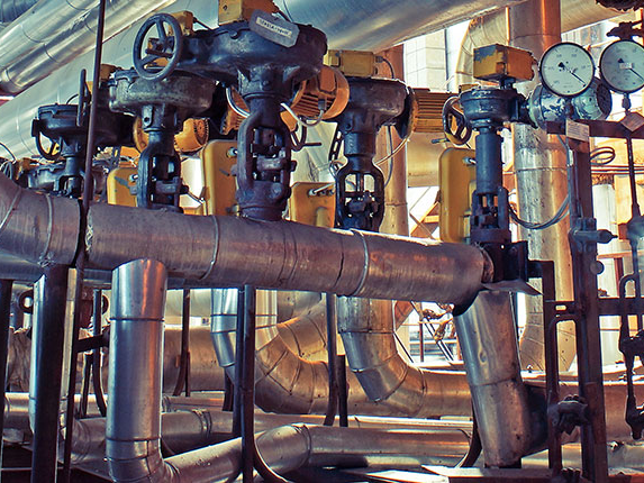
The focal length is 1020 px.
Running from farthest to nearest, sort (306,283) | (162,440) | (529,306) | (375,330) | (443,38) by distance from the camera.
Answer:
(443,38) → (529,306) → (375,330) → (162,440) → (306,283)

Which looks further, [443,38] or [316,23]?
[443,38]

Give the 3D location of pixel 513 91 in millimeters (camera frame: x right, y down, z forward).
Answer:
(941, -738, 5005)

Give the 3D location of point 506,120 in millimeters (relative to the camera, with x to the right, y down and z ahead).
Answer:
(913, -597, 5033)

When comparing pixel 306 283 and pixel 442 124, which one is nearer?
pixel 306 283

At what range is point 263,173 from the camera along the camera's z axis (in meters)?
4.53

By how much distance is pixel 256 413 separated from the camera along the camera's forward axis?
20.4ft

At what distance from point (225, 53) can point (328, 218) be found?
3604mm

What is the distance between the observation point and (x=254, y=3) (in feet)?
14.7

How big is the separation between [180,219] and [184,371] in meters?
1.94

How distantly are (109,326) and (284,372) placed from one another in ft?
9.30

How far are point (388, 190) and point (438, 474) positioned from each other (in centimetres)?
580

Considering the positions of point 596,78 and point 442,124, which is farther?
point 442,124

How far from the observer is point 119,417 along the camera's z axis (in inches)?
152

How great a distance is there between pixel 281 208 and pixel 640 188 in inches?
360

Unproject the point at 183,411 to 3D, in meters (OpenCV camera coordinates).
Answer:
(-0.72, 0.89, 5.37)

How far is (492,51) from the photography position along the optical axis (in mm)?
5008

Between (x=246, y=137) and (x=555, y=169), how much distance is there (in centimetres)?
501

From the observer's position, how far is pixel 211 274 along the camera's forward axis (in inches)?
161

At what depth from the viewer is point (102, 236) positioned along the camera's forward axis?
383cm

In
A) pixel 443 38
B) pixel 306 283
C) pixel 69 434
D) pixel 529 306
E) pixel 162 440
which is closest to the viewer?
pixel 69 434

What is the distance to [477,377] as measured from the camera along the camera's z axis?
4.73 metres

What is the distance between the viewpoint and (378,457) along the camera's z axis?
5315 millimetres
